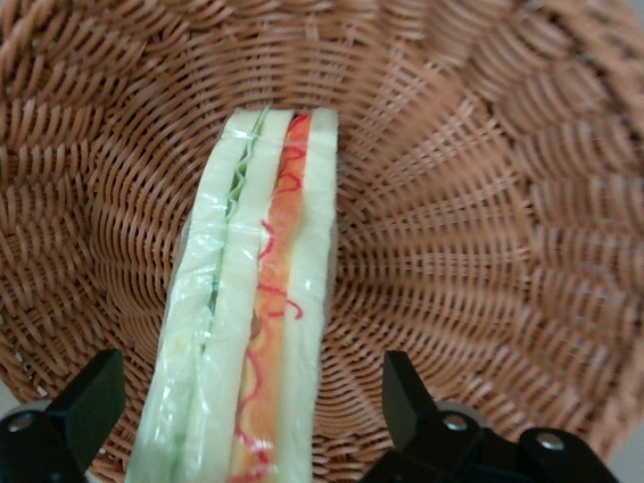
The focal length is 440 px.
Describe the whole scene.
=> A wrapped sandwich with green and orange-red fillings lies inside a round, brown woven basket. Two black gripper fingers reach in from the bottom corners of the view.
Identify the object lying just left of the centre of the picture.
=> It is a sandwich in clear plastic wrapping.
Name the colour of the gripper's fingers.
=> Black.
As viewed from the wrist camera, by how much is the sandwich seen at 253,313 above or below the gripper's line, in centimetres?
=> up by 2.9
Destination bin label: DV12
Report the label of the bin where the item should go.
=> The item should go in the bin labelled DV12.
